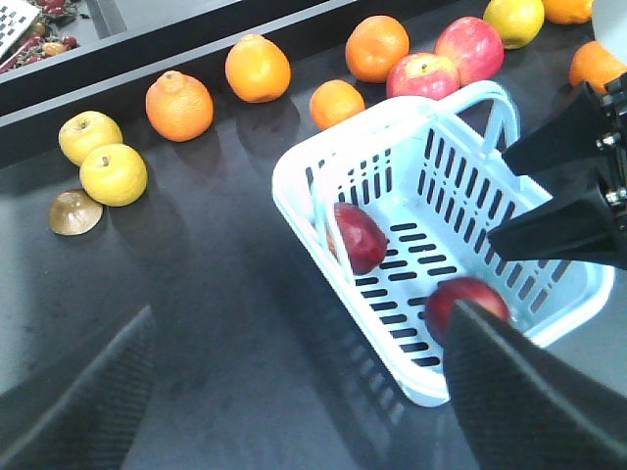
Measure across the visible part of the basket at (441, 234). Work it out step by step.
True span ≈ 19.9 cm
Edge pixels: (338, 296), (533, 179)
Span in the image = √((533 − 338)² + (296 − 179)²) = 227 px
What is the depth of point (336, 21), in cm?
77.5
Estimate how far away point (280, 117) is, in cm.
73.1
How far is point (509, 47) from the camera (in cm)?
72.9
